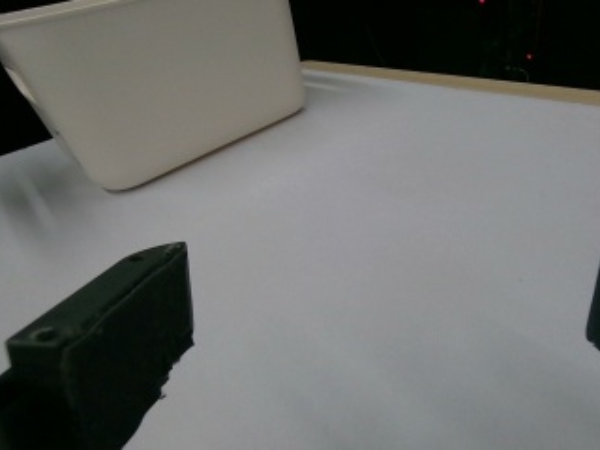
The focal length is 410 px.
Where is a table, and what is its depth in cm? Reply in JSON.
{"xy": [420, 214], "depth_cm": 27.5}
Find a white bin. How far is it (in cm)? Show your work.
Pixel: (158, 85)
Endpoints: (35, 107), (298, 57)
Apparent size = √((298 − 35)² + (107 − 57)²) = 268 px
Actual size ≈ 24.4 cm
Distance = focal length × actual size ÷ apparent size = 410 × 24.4 ÷ 268 = 37.3 cm
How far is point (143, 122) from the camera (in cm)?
35.8
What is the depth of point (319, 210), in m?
0.30
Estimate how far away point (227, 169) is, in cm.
38.5
